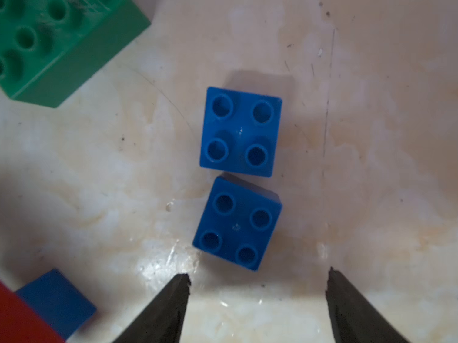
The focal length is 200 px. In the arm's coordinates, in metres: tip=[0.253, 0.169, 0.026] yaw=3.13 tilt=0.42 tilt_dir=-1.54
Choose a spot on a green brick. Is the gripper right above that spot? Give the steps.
Green brick: at (42, 41)
Spot straight below the gripper: (256, 270)
Gap right in the image ≈ -0.086 m
Gap up in the image ≈ 0.099 m
Image right, in the arm's axes = (cos(yaw), sin(yaw)) = (cos(3.13), sin(3.13)) = (-1.000, 0.012)
Image up, in the arm's axes = (-sin(yaw), cos(yaw)) = (-0.012, -1.000)
Move = gap right × image right + gap up × image up = -0.086 × (-1.000, 0.012) + 0.099 × (-0.012, -1.000) = (0.085, -0.100) m
New position = tip + move = (0.253, 0.169) + (0.085, -0.100) = (0.338, 0.069) m
Distance to move = √(0.085² + (-0.100)²) = 0.131 m
Lined up (within 0.02 m)? 0.131 ≥ 0.02, so no
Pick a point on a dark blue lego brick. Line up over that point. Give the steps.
Dark blue lego brick: at (242, 116)
Spot straight below the gripper: (256, 270)
Gap right in the image ≈ -0.007 m
Gap up in the image ≈ 0.073 m
Image right, in the arm's axes = (cos(yaw), sin(yaw)) = (cos(3.13), sin(3.13)) = (-1.000, 0.012)
Image up, in the arm's axes = (-sin(yaw), cos(yaw)) = (-0.012, -1.000)
Move = gap right × image right + gap up × image up = -0.007 × (-1.000, 0.012) + 0.073 × (-0.012, -1.000) = (0.006, -0.073) m
New position = tip + move = (0.253, 0.169) + (0.006, -0.073) = (0.259, 0.096) m
Distance to move = √(0.006² + (-0.073)²) = 0.073 m
Lined up to begin with (within 0.02 m)? 0.073 ≥ 0.02, so no
